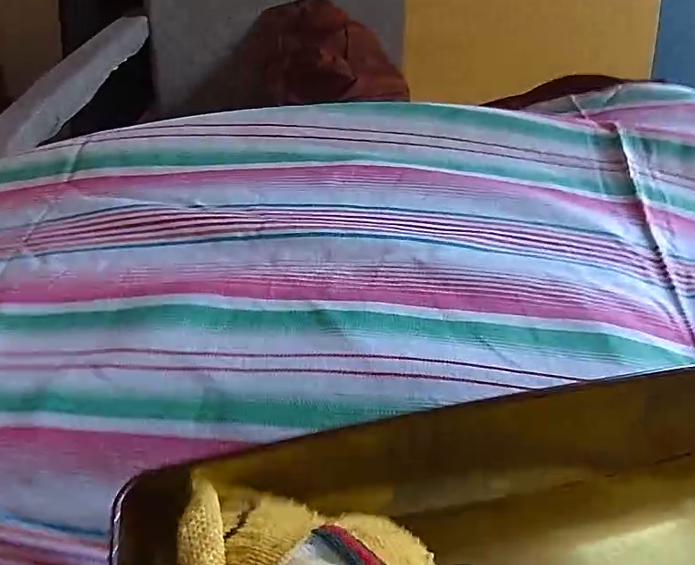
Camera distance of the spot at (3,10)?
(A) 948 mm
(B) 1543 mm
A
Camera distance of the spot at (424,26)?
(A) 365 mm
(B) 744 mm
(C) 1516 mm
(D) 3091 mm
B
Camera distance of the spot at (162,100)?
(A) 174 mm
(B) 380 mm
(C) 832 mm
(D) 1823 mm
C
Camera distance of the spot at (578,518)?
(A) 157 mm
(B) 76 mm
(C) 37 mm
A
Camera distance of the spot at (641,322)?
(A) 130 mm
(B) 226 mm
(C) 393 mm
B
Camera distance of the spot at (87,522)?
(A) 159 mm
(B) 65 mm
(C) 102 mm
A
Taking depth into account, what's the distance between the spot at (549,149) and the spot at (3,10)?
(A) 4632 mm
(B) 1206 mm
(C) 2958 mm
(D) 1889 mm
B
